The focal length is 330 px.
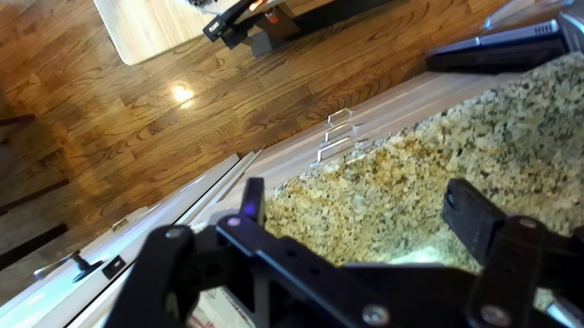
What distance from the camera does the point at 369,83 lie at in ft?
5.093

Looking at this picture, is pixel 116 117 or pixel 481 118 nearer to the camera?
pixel 481 118

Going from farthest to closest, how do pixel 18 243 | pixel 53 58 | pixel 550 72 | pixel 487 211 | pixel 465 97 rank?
pixel 18 243 → pixel 53 58 → pixel 465 97 → pixel 550 72 → pixel 487 211

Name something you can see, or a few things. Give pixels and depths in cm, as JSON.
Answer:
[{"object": "counter", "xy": [360, 210], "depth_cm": 58.9}]

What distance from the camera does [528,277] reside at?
84 mm

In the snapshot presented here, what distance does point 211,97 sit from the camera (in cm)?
164.8

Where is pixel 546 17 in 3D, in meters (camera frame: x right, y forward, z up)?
(0.432, 0.574, 0.252)

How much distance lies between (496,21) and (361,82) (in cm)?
71.7

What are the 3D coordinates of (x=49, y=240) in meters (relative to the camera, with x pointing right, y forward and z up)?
(-1.332, 1.829, -0.414)

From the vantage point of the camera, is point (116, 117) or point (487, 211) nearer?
point (487, 211)

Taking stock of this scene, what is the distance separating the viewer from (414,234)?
1.934 ft

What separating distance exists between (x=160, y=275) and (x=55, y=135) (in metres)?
2.113

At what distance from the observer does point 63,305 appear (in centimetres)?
59.1

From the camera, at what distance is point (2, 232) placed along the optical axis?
78.84 inches

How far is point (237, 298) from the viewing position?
0.112m

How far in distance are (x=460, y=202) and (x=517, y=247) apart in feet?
0.168

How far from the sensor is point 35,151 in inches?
72.14

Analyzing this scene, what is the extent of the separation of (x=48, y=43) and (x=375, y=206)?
186.4 centimetres
